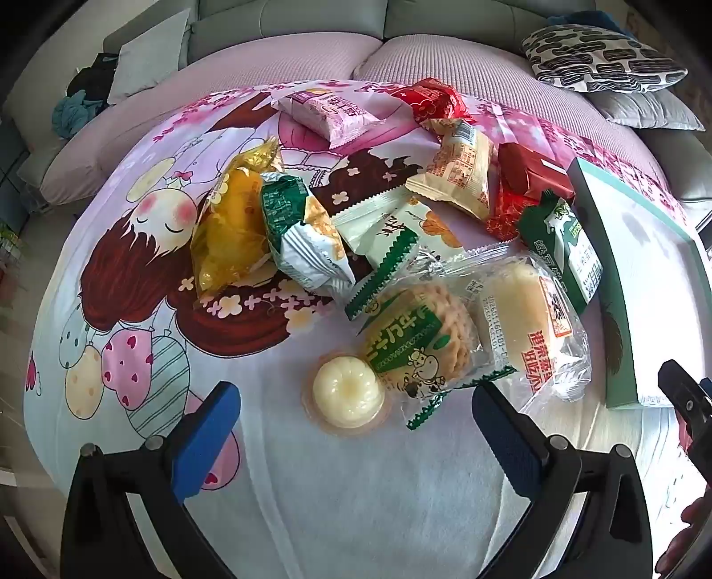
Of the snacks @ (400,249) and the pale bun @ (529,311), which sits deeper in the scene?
The snacks.
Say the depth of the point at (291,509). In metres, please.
0.11 metres.
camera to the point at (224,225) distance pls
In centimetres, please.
13 centimetres.
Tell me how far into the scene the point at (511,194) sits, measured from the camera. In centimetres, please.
17 centimetres.
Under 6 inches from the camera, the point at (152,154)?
Nope.
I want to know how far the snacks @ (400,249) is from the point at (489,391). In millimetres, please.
75 millimetres.
